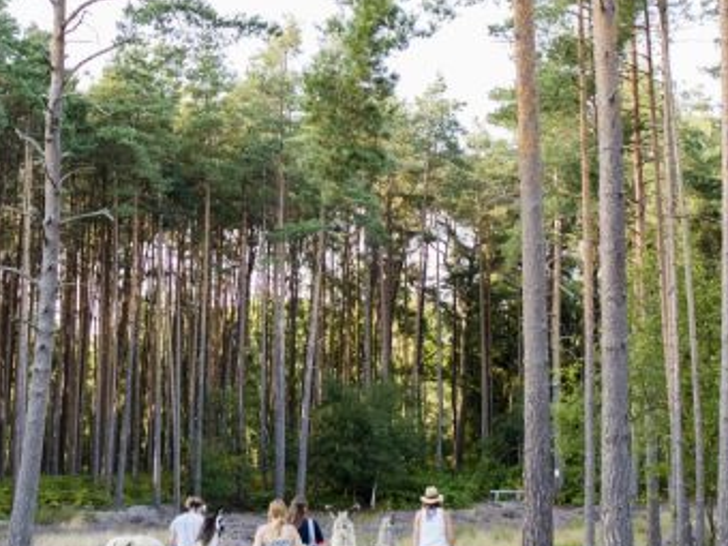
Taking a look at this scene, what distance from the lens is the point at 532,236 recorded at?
45.2ft

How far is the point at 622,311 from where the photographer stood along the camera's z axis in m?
12.7

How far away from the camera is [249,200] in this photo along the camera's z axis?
149 ft

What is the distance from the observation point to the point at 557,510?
159 feet

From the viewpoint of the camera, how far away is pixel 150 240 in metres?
49.5

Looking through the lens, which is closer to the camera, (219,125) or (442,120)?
(219,125)

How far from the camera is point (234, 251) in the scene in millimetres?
52899

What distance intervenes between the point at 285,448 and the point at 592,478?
25.1 m

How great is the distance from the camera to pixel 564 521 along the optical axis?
42327 millimetres

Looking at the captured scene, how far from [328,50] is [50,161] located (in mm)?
6576

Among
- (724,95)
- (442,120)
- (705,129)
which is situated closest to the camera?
(724,95)

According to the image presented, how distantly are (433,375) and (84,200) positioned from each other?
1048 inches

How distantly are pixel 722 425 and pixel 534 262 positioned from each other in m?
6.89

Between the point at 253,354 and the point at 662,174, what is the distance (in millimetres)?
34595

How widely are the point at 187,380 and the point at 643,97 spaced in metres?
26.1

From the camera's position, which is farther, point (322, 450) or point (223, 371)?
point (223, 371)

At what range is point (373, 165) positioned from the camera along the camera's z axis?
16.3m

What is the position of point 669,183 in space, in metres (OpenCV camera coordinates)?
(5.69, -1.70, 24.36)

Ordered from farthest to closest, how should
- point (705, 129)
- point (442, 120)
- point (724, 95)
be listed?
point (442, 120), point (705, 129), point (724, 95)

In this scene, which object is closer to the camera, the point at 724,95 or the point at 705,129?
the point at 724,95

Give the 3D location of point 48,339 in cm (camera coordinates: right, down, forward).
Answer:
(-517, 109, 1939)

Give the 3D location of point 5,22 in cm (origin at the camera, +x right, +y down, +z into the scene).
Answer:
(-964, -675, 3185)

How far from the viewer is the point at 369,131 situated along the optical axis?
15.8m
